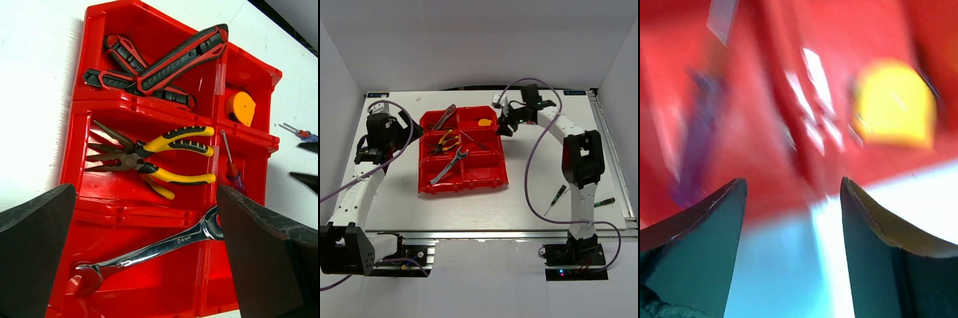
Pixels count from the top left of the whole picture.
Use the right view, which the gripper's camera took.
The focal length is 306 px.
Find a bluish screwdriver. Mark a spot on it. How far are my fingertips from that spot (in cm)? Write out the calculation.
Where the fingertips would meet: at (792, 186), depth ≈ 14.9 cm
Bluish screwdriver: at (697, 140), depth ≈ 23.4 cm
Ahead = object depth − fingertip depth = 23.4 − 14.9 = 8.5 cm
Right of the fingertips ≈ -7.7 cm
Down from the fingertips ≈ -2.6 cm
Distance = √(ahead² + right² + down²) = √(8.5² + (-7.7)² + (-2.6)²) = 11.8 cm
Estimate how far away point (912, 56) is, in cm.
24.9
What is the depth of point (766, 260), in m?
0.235
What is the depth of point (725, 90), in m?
0.238
